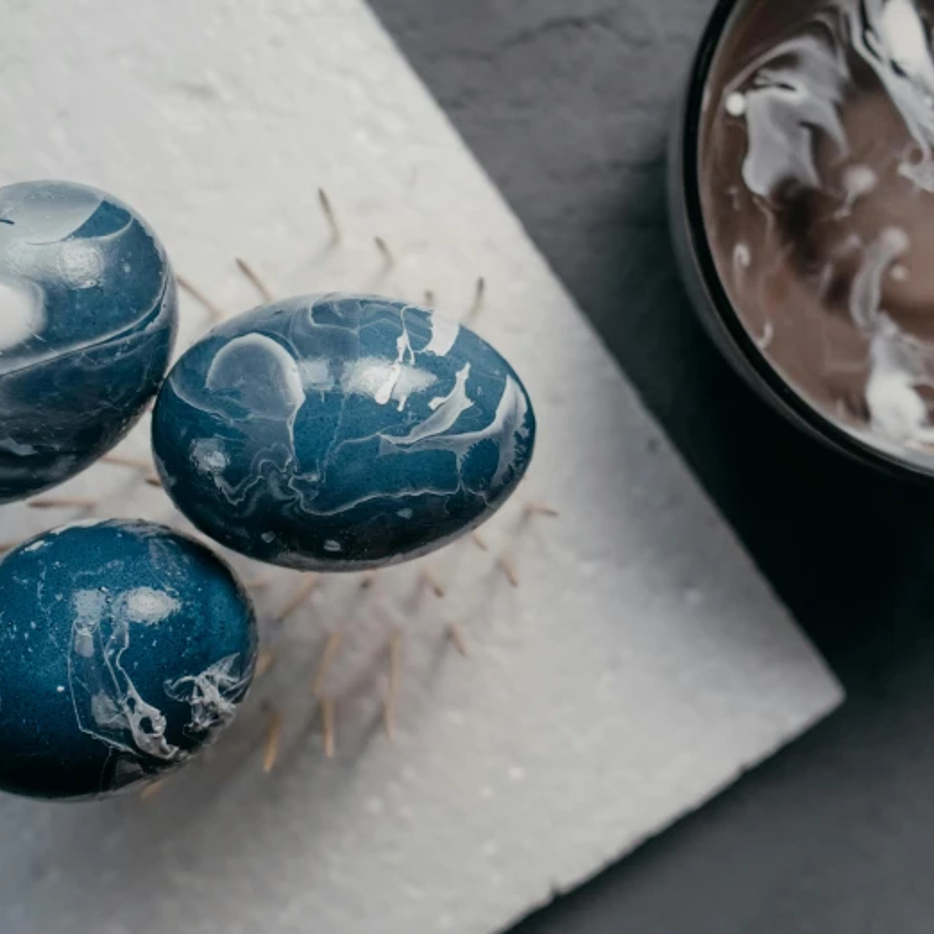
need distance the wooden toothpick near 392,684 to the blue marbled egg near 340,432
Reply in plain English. Between the wooden toothpick near 392,684 and the blue marbled egg near 340,432, the distance is 7.4 centimetres.
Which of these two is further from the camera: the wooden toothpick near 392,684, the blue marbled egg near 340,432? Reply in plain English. Comparing the wooden toothpick near 392,684 with the blue marbled egg near 340,432, the object at greater depth is the wooden toothpick.
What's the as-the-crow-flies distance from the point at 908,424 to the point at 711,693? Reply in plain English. The Euclidean distance from the point at 908,424 to the point at 711,693 measures 6.1 centimetres.
